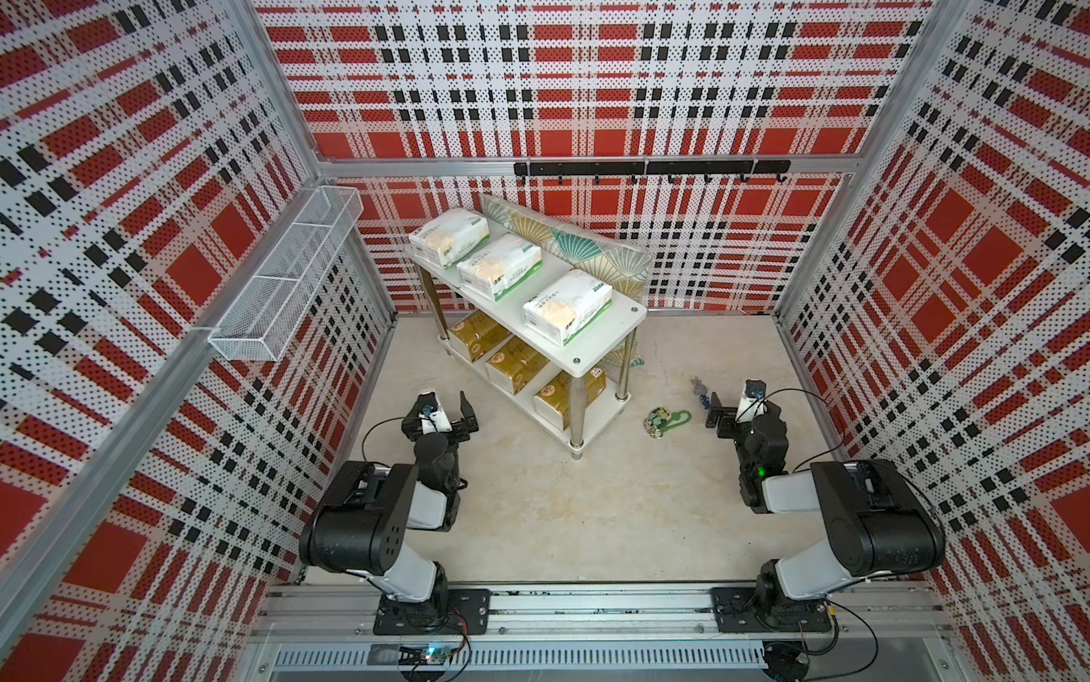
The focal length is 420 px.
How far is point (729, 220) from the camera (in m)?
1.057
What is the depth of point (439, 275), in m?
0.831
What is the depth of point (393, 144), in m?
0.890
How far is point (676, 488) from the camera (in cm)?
90.6
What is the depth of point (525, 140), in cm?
89.0
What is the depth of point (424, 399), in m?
0.768
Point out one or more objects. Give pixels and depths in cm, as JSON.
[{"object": "fan pattern cushion", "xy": [628, 265], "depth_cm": 80.8}, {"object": "white wire mesh basket", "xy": [258, 327], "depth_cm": 69.3}, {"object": "green sloth figure keychain", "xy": [659, 420], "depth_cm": 98.9}]
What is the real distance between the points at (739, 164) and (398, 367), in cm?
96.9
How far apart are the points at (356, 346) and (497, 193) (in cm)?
55.1
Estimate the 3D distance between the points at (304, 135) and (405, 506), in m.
0.793
